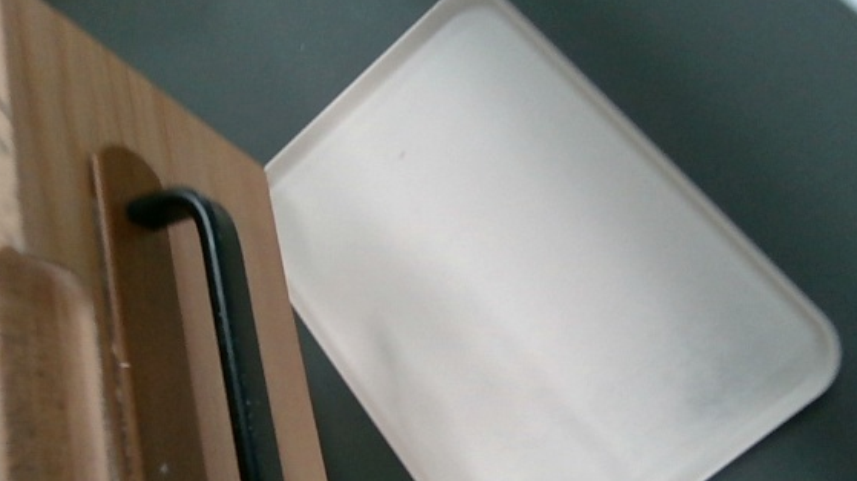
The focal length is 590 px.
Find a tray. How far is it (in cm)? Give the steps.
Position in the image: (560, 333)
Opposite edges: (362, 401), (672, 165)
Size in the image = sqrt((672 - 362)^2 + (401 - 165)^2) = 390 px
Real size ≈ 27.4 cm
Distance = focal length * real size / size in the image = 590 * 27.4 / 390 = 41.5 cm
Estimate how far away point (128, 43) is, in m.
0.536
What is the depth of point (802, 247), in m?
0.370
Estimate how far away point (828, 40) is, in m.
0.379
